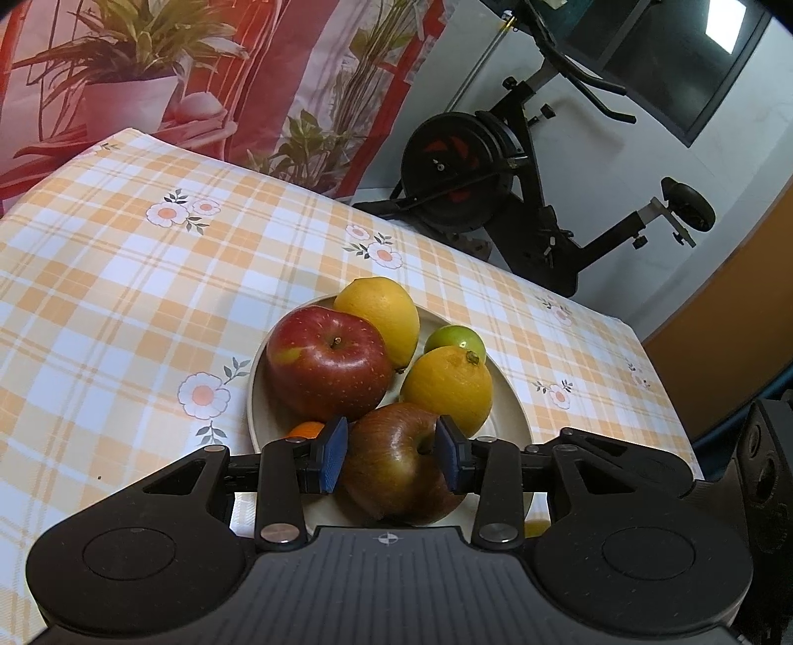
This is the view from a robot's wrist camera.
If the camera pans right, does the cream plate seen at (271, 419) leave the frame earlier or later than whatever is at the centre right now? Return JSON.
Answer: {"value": "earlier"}
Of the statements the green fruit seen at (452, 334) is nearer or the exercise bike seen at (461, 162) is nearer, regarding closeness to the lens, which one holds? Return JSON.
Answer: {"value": "the green fruit is nearer"}
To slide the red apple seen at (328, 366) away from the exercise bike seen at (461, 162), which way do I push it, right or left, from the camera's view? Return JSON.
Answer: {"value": "left"}
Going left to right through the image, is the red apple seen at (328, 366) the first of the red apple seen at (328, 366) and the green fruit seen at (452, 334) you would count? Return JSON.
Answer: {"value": "yes"}
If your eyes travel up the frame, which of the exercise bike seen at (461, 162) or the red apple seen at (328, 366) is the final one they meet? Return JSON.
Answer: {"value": "the exercise bike"}
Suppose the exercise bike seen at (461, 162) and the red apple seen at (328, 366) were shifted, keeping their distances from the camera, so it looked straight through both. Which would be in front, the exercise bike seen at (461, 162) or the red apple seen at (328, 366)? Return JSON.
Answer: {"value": "the red apple"}
